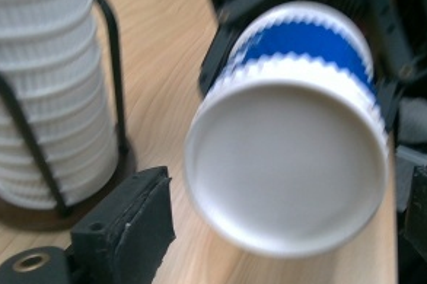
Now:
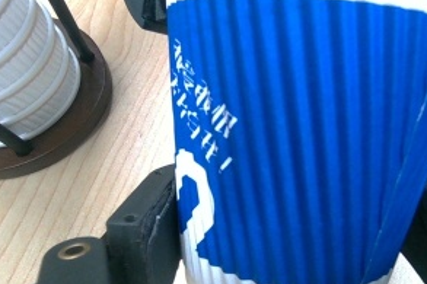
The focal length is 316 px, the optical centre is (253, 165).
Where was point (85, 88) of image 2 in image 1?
[118, 171]
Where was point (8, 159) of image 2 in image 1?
[49, 216]
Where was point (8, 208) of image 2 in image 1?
hidden
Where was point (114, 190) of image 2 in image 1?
hidden
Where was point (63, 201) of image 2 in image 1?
hidden
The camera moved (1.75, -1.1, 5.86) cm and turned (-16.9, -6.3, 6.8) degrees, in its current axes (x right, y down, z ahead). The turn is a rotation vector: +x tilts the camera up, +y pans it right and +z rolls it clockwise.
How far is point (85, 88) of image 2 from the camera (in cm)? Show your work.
Same point in image 1: (118, 171)
Lens distortion: small
Corrected for the turn = (118, 171) rotated by (16.9, 6.3, -6.8) degrees = (150, 91)
Shift in x = 150 - 85 = 65 px
Pixels from centre = 150 - 253 = -103 px
Depth = (focal length * move right - pixels from centre * move ahead) / shift = (316 * 1.75 - (-103) * 5.86) / 65 = (553 - (-603.58)) / 65 = 1156.58 / 65 = 17.8 cm
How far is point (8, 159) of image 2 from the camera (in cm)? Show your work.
Same point in image 1: (49, 216)
Lens distortion: small
Corrected for the turn = (49, 216) rotated by (16.9, 6.3, -6.8) degrees = (99, 142)
Shift in x = 99 - 8 = 91 px
Pixels from centre = 99 - 253 = -154 px
Depth = (focal length * move right - pixels from centre * move ahead) / shift = (316 * 1.75 - (-154) * 5.86) / 91 = (553 - (-902.44)) / 91 = 1455.44 / 91 = 16.0 cm
